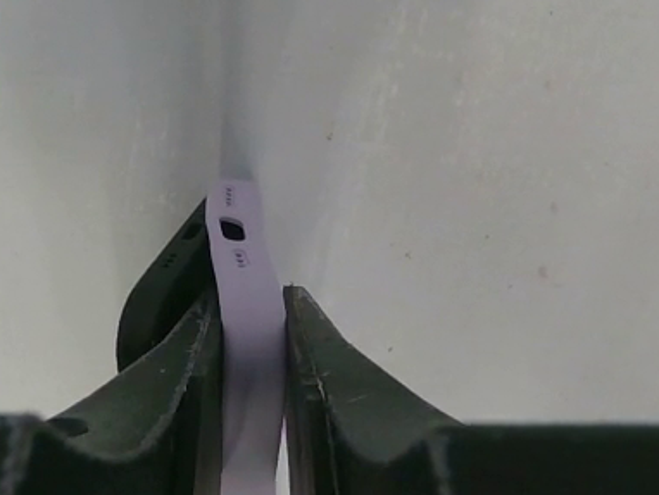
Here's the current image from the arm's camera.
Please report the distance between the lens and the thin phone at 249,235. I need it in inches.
6.1 inches
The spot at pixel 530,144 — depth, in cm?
18.6 centimetres
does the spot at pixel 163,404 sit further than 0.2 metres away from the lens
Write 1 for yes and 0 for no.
0
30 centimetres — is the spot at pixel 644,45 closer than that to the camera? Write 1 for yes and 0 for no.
1
